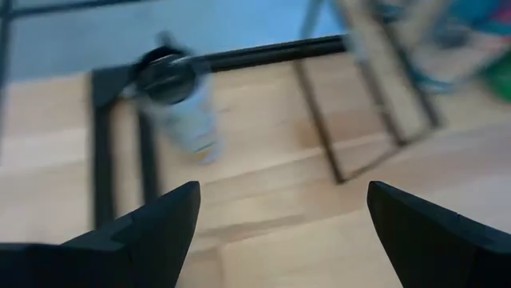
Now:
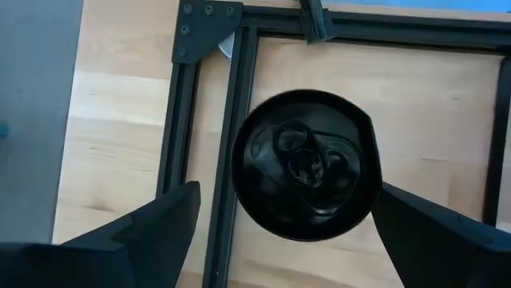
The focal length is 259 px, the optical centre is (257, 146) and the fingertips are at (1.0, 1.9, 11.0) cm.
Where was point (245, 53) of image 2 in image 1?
[144, 92]
